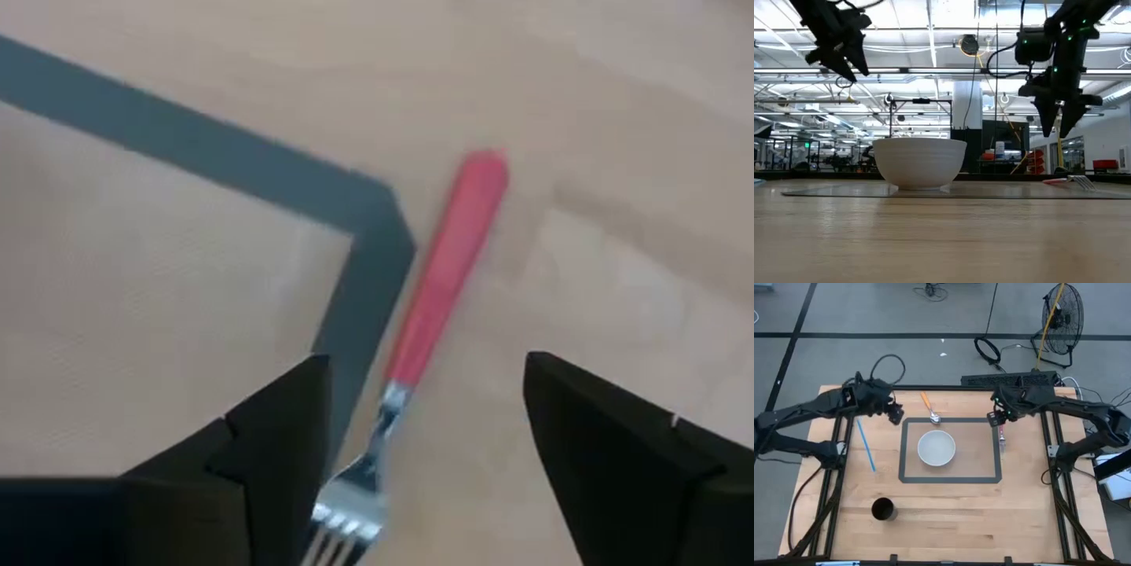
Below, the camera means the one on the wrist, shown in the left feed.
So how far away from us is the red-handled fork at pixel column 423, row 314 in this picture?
20.4 cm
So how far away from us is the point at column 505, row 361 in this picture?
21.0 cm
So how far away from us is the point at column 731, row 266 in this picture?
20.7 cm
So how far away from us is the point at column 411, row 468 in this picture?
21.3 cm
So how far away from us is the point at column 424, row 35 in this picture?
20.5 cm
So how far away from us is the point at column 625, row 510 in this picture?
7.0 cm
